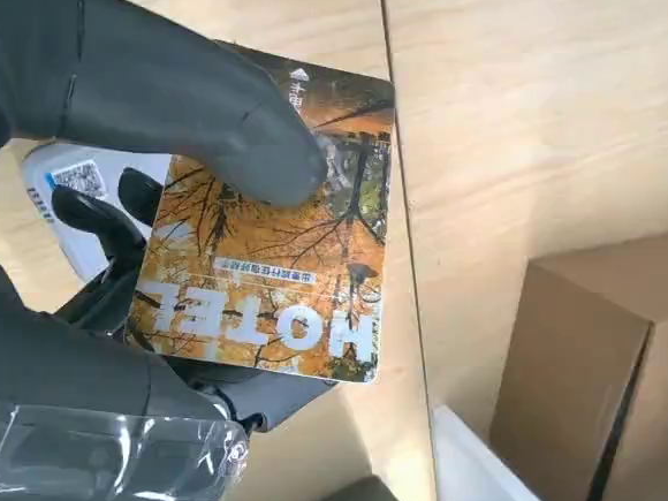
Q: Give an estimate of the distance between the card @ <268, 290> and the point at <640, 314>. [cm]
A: about 34.0 cm
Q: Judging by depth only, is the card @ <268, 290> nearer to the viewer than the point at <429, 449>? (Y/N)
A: Y
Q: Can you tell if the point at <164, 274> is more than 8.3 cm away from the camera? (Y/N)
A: Y
